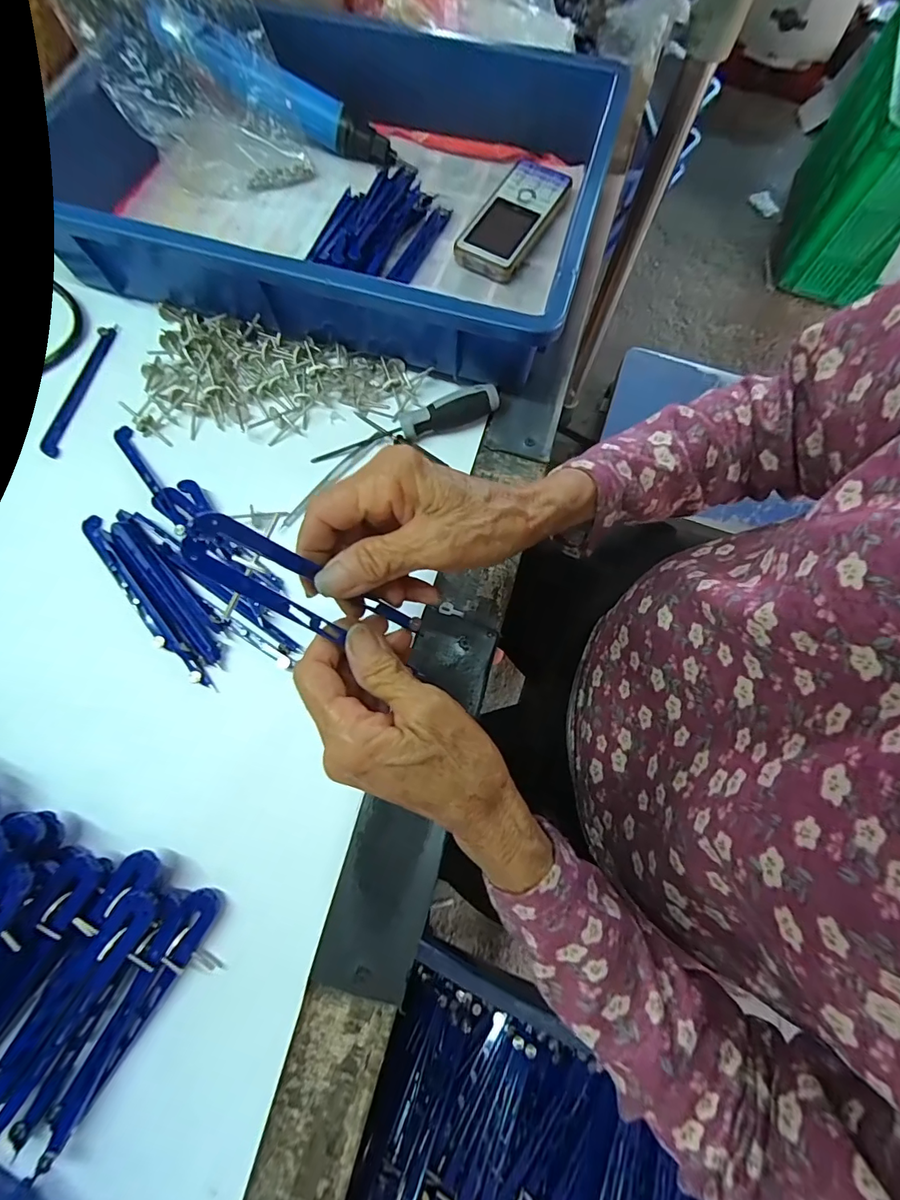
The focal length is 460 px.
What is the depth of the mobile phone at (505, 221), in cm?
40.1
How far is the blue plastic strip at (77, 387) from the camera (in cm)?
35.9
